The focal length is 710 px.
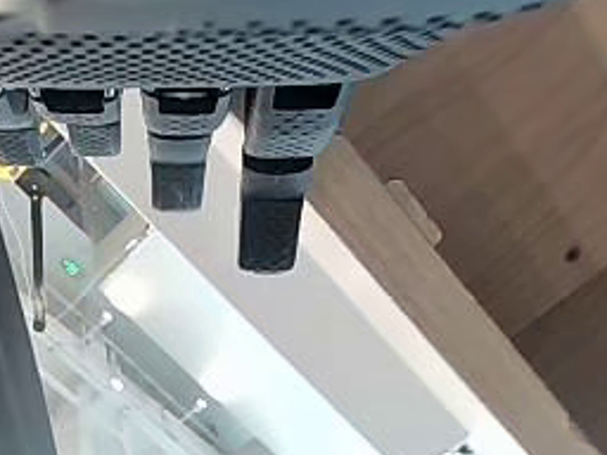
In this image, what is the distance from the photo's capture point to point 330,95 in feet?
0.407

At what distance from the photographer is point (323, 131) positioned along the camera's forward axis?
13.8 centimetres

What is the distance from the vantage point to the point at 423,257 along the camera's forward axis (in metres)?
0.198

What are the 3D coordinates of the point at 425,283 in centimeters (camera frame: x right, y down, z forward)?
(3.1, 1.5, 20.0)

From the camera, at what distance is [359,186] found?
189 mm

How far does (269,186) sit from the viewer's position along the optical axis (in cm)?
15.5

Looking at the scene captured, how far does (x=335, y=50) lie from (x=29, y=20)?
0.034m

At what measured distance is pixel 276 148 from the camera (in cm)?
14.2

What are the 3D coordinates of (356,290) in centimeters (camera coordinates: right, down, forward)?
(1.5, 1.8, 21.4)

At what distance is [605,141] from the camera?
0.524m

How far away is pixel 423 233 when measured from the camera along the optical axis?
0.199 meters

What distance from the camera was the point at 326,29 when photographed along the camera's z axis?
0.072 metres

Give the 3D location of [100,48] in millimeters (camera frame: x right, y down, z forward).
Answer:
(-20, -18, 72)
